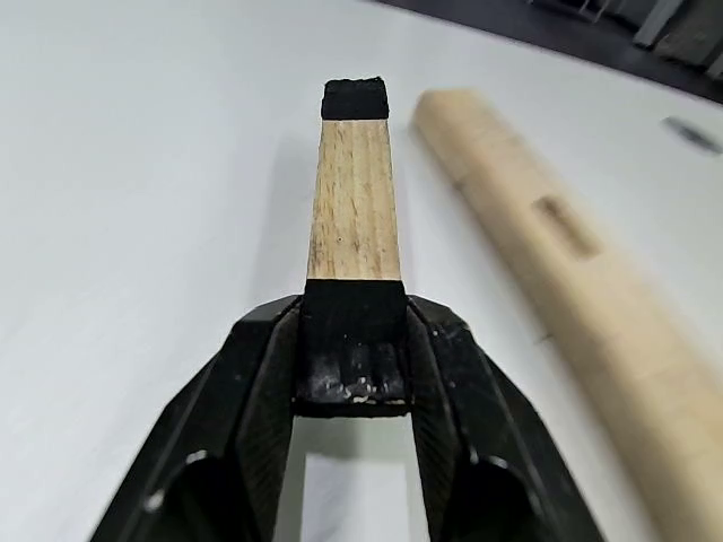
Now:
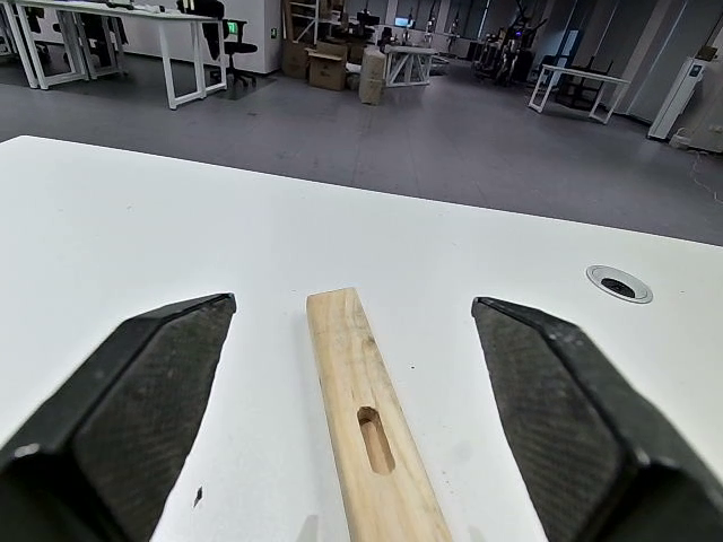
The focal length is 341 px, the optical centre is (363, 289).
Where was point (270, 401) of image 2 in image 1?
[406, 204]
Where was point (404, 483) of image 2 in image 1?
[622, 266]
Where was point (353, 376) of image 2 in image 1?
[515, 169]
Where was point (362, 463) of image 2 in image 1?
[567, 246]
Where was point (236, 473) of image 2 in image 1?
hidden
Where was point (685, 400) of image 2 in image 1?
out of view
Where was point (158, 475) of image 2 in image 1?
on the gripper
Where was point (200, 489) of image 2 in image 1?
hidden
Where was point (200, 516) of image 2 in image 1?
hidden
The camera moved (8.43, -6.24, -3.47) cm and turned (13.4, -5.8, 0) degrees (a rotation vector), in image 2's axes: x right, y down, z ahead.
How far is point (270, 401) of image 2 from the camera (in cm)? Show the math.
In image 1: (406, 204)
Lens distortion: small
Without the rotation = (406, 204) rotated by (-13.4, 5.8, 0) degrees = (440, 285)
Disparity in x = 440 - 270 = 170 px
Pixels from centre = 440 - 363 = 77 px
Depth = (focal length * move right - pixels from centre * move ahead) / disparity = (341 * 8.43 - 77 * (-3.47)) / 170 = (2874.63 - (-267.19)) / 170 = 3141.82 / 170 = 18.5 cm
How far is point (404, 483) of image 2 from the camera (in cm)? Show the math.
In image 1: (622, 266)
Lens distortion: small
Without the rotation = (622, 266) rotated by (-13.4, 5.8, 0) degrees = (685, 348)
Disparity in x = 685 - 404 = 281 px
Pixels from centre = 685 - 363 = 322 px
Depth = (focal length * move right - pixels from centre * move ahead) / disparity = (341 * 8.43 - 322 * (-3.47)) / 281 = (2874.63 - (-1117.34)) / 281 = 3991.97 / 281 = 14.2 cm
